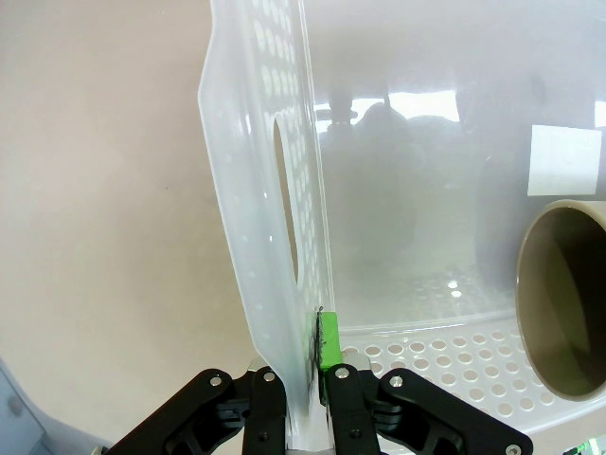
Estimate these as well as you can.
Estimate the distance from the camera to point (9, 236). (Unit: m)
=> 0.219
What is the distance between the camera and point (463, 318)? (Unit: m)
=> 0.195
Check whether the distance from the camera to point (142, 165) exceeds 0.11 metres.
=> Yes
What's the depth to point (534, 168)? (Unit: m)
=> 0.155
What is the depth separation between point (159, 180) and point (120, 412), the farther of the two? (Unit: m)
=> 0.110
Point (248, 249) — depth? (Unit: m)
=> 0.087
